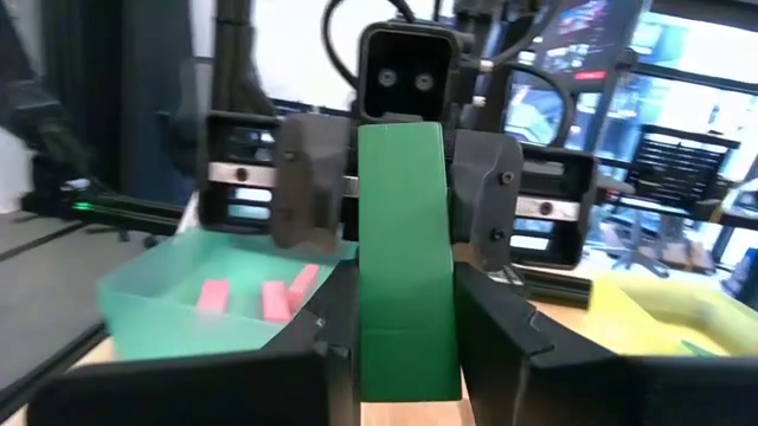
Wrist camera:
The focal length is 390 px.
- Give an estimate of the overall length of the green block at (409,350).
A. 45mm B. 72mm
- B
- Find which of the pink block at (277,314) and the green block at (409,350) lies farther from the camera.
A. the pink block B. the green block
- A
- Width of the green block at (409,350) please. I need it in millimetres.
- 23mm.
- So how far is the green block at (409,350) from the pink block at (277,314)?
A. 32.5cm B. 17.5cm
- A
